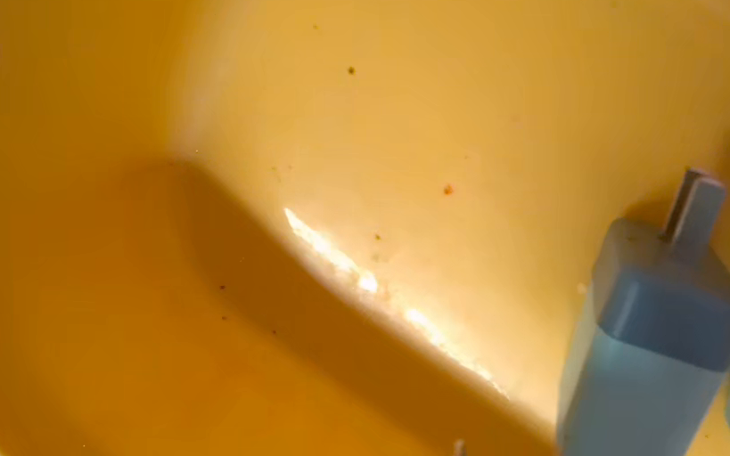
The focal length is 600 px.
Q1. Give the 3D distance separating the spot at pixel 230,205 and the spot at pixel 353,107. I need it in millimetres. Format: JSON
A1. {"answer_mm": 43}

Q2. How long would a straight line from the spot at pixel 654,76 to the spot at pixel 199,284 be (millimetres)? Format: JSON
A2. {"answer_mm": 129}

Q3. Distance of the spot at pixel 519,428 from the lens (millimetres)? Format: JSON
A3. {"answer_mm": 161}

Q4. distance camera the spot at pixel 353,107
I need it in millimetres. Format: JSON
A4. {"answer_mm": 161}

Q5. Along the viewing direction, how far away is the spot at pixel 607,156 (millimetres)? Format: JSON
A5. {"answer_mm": 139}

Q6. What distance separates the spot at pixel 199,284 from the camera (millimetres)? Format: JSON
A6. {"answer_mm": 180}

